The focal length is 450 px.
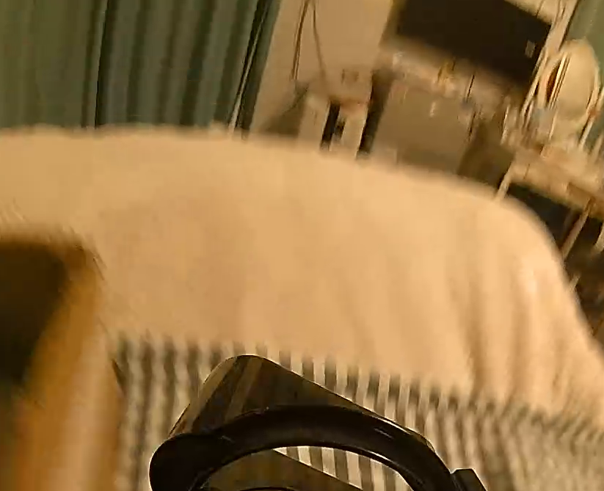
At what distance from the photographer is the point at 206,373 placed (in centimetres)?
33.5

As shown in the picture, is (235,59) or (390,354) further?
(235,59)

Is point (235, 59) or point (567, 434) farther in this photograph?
point (235, 59)

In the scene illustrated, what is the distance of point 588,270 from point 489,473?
66.04 inches

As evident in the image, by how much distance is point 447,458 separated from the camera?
32.3 centimetres

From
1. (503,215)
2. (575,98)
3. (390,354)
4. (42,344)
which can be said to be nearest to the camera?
(42,344)

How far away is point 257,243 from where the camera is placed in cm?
44.1

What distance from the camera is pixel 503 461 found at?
12.46 inches

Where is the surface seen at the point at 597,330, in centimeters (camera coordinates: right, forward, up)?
(158.6, 203.1, -37.0)

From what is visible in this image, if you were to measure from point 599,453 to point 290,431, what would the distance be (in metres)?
0.41

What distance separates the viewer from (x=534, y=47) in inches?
76.61

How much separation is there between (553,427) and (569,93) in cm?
226.0

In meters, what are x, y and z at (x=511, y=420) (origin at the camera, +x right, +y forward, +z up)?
(0.189, 0.349, -0.148)

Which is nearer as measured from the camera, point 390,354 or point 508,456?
point 508,456

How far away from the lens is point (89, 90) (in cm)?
208.2

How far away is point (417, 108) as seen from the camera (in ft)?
6.04

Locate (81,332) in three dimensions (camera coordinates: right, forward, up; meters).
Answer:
(-0.100, 0.185, -0.034)

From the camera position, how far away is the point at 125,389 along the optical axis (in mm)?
313

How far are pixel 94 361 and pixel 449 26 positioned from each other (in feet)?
7.34

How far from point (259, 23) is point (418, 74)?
78.6 cm

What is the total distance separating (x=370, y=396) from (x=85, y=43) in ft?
7.56

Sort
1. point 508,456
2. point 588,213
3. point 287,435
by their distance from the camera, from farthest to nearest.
point 588,213, point 508,456, point 287,435

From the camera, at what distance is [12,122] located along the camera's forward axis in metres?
1.47
